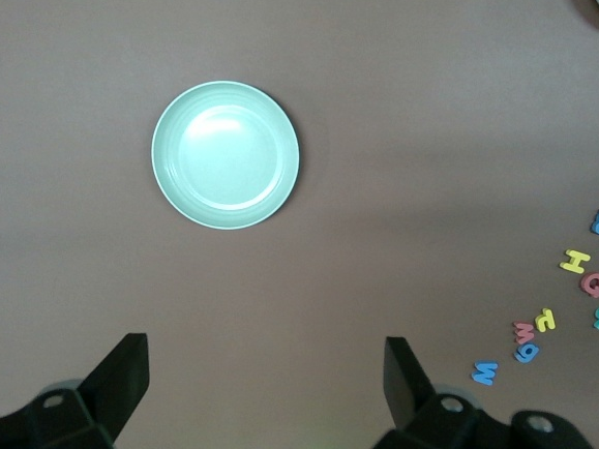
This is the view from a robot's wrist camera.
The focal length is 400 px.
In the wrist-mounted camera's picture, how far above or below the tool's aim does the matching pale mint-green plate located at (223, 143) appear?
[a] up: 11.3 cm
[b] down: 11.3 cm
[a] up: 11.3 cm
Do I correct left or right to get aligned with the matching pale mint-green plate located at (223, 143)?
[a] right
[b] left
[b] left
Along the approach direction, how far is the matching pale mint-green plate located at (223, 143) past the fingertips?
[a] 40.2 cm
[b] 59.8 cm
[a] 40.2 cm
